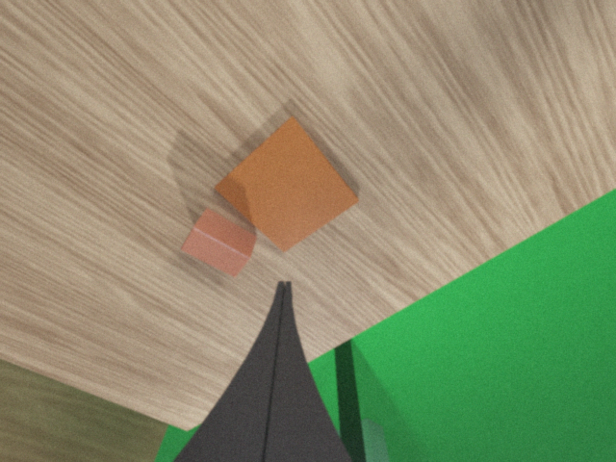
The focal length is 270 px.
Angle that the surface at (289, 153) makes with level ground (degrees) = 0
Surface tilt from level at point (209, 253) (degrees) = 0
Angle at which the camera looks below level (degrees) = 58
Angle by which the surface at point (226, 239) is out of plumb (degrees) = 1
